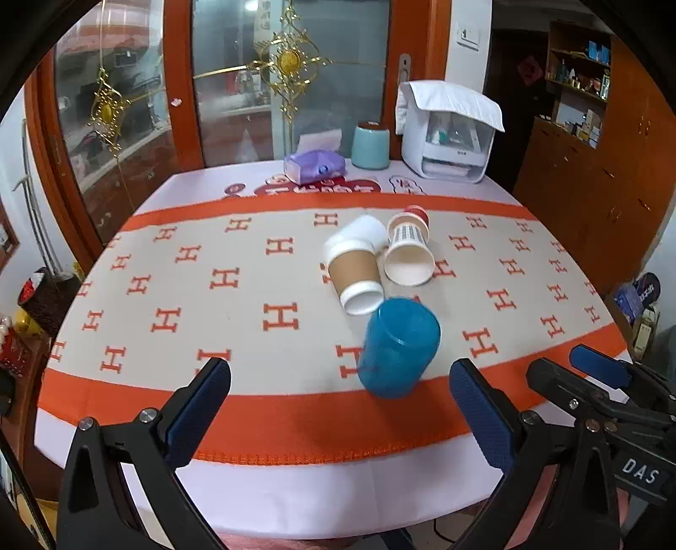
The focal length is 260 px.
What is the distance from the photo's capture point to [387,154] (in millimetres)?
679

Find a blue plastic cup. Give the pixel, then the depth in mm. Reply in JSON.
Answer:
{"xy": [397, 347], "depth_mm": 200}

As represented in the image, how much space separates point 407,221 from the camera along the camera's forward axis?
39.9 centimetres

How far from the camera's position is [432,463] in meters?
0.207

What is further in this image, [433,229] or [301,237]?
[433,229]

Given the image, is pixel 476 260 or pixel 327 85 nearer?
pixel 476 260

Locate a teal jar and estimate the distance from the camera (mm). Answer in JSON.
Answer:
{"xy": [371, 146], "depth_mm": 642}

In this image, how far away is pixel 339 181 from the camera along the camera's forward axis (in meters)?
0.625

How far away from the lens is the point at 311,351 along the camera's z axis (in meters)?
0.298

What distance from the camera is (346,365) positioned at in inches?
11.30

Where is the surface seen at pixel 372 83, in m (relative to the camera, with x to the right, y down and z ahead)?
(0.112, -0.632, 0.623)

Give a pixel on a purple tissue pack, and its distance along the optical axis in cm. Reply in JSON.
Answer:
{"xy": [315, 167], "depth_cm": 59.0}

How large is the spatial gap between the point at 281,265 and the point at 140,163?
1.816 metres

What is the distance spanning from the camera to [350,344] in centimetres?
30.7

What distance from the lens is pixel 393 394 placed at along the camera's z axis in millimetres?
252

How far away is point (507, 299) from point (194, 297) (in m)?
0.494

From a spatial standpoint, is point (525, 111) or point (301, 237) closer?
point (301, 237)

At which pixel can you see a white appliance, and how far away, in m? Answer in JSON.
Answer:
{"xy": [448, 136], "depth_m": 0.592}

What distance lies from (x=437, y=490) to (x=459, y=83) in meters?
1.004

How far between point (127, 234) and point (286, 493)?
0.615 m

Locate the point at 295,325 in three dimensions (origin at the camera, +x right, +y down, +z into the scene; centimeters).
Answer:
(-5.2, 4.9, 32.2)
